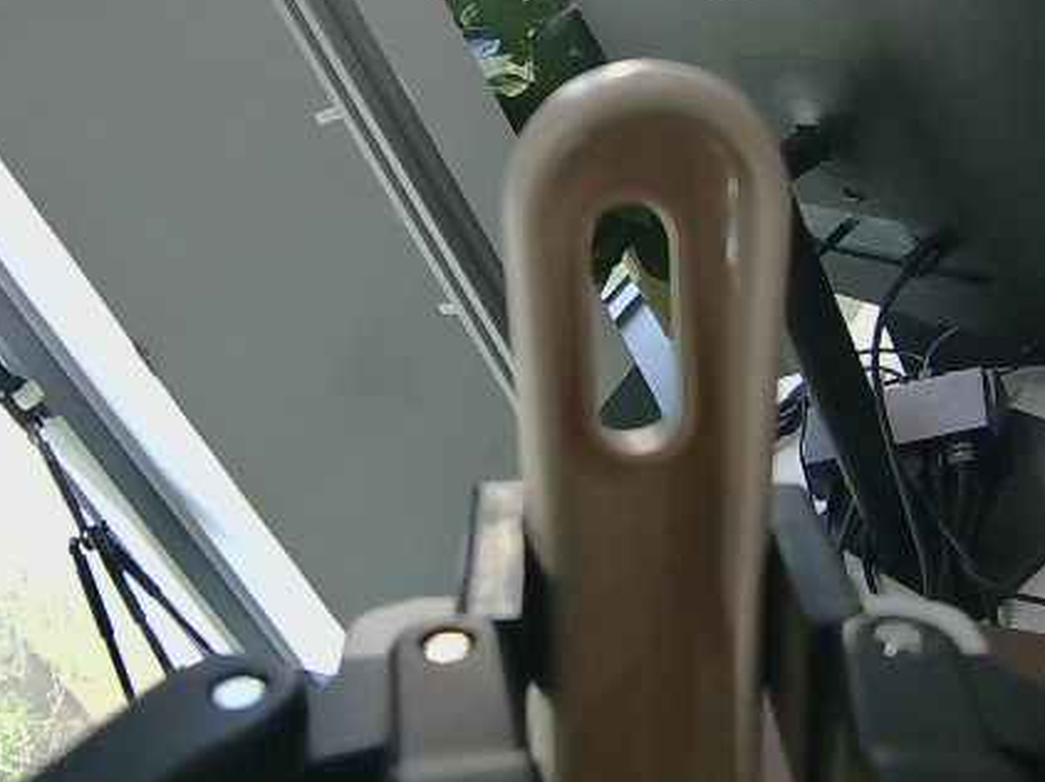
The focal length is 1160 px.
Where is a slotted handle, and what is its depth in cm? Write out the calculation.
Position in the image: (645, 518)
Edge pixels: (521, 455), (768, 455)
Size in pixels = 768 - 521 = 247 px
True size ≈ 2.8 cm
Distance from the camera = focal length × true size / size in pixels = 1160 × 2.8 / 247 = 13.1 cm
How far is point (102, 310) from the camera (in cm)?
168.1
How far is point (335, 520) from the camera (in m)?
1.931
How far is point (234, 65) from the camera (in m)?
1.811
